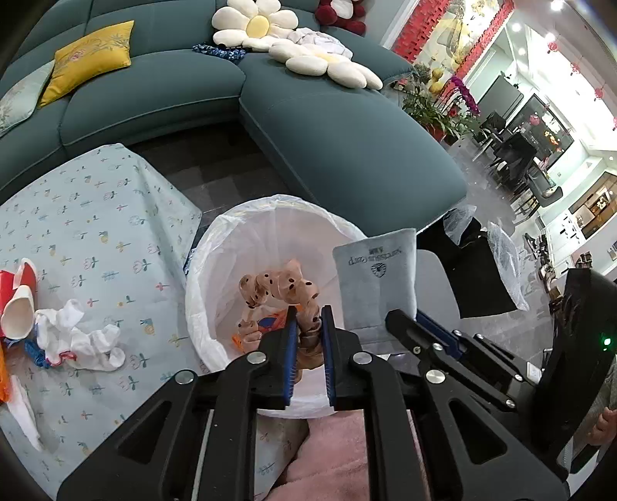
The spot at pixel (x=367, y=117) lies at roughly 26.3 inches from the camera.
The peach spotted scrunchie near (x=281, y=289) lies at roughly 4.7 inches from the camera.
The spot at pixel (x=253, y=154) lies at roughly 40.2 inches from the camera.
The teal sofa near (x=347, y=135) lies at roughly 22.8 inches from the camera.
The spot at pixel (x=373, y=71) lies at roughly 39.6 inches from the camera.
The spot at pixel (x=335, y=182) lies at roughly 21.2 inches from the camera.
